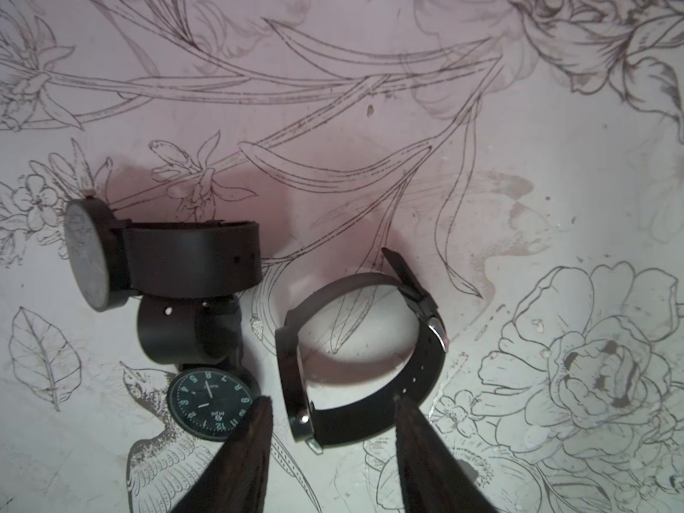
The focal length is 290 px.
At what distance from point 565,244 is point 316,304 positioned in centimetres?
11.3

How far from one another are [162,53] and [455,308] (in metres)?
0.158

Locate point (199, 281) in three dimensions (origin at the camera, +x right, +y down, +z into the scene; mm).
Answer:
(-47, 8, 93)

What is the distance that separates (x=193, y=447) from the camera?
145mm

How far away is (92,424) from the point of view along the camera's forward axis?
141mm

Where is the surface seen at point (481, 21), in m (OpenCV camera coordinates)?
(0.054, -0.086, 0.112)

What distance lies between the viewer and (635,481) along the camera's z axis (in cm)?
15.4

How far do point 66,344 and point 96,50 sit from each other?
0.122 m

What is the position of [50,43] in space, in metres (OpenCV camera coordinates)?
(-0.115, -0.079, 0.109)

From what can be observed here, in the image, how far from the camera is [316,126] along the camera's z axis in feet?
0.385

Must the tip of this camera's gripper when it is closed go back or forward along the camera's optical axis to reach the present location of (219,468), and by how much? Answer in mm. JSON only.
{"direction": "back", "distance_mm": 31}

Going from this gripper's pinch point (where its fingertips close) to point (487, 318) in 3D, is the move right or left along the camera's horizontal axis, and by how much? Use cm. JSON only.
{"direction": "right", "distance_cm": 6.9}

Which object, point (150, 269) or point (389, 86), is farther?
point (389, 86)

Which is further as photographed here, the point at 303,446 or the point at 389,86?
the point at 303,446

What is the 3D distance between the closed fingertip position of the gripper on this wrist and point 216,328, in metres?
0.056

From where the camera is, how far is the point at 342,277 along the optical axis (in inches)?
5.09

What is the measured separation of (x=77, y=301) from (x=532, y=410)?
0.725 feet

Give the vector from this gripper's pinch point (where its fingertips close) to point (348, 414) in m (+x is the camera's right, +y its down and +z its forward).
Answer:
(0.005, 0.016, 0.031)

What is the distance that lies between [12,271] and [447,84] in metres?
0.203

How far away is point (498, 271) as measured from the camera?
0.429 ft

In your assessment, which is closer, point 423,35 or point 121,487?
point 423,35

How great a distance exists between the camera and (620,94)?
0.118 m

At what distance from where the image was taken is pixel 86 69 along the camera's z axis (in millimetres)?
111

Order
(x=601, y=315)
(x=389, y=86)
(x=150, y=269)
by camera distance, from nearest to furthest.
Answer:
(x=150, y=269) → (x=389, y=86) → (x=601, y=315)

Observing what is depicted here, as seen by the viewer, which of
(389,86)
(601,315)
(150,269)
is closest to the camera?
(150,269)

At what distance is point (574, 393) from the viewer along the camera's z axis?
0.144 m

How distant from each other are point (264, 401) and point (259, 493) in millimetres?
22
